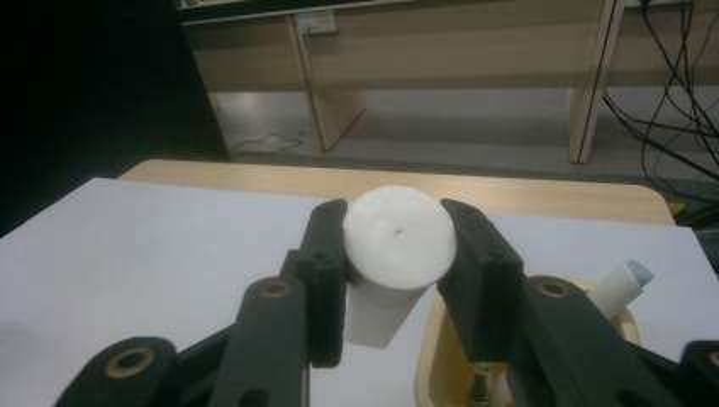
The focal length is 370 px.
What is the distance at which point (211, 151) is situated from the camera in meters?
1.459

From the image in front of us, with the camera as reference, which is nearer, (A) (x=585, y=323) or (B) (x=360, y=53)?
(A) (x=585, y=323)

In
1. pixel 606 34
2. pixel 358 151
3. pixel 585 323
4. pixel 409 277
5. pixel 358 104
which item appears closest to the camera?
pixel 585 323

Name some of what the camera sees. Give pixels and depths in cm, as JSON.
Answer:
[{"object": "white cylindrical tube", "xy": [397, 253], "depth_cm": 8.6}, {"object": "beige cup", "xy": [434, 356], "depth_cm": 15.4}]

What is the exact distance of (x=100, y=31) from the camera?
114.4 centimetres

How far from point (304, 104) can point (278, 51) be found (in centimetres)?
87.6

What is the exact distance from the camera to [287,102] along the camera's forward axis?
2.641 metres

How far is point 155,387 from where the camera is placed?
0.051 metres

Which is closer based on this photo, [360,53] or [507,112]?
[360,53]

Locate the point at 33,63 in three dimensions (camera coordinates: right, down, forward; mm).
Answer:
(-862, -370, 970)

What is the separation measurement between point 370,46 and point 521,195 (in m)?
1.298

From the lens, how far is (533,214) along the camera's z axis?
0.407 meters

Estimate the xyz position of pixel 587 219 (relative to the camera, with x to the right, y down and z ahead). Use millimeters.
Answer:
(243, 17, 391)

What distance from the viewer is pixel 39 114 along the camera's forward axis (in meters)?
0.963

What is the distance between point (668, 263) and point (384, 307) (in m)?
0.334

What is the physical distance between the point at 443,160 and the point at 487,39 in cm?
55.4

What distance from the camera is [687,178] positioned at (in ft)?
4.649

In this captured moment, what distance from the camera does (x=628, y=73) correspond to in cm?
134.3
